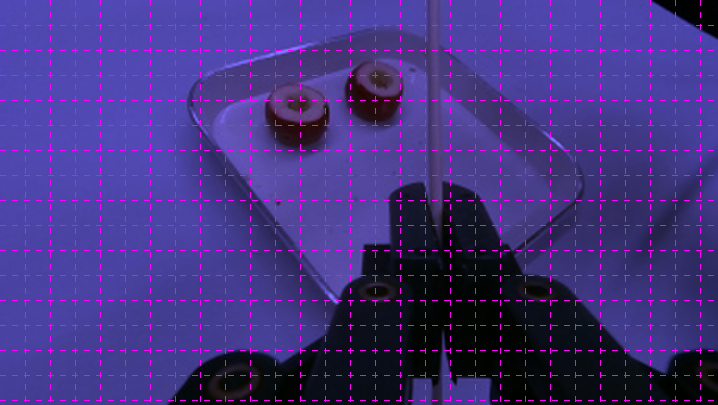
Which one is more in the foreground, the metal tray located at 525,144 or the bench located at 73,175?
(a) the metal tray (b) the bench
(b)
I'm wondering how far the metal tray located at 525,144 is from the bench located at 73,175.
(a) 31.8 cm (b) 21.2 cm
(b)
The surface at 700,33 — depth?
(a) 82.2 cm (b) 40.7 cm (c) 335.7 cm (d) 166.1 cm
(b)
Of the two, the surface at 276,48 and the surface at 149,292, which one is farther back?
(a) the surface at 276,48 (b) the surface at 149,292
(a)
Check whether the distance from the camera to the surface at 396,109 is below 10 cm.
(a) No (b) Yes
(a)
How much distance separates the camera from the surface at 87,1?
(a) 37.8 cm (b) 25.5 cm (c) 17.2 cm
(b)
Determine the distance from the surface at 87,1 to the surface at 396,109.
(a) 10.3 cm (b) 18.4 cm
(b)
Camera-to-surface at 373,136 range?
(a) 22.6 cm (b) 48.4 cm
(a)
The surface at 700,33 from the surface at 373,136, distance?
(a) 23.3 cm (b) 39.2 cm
(b)
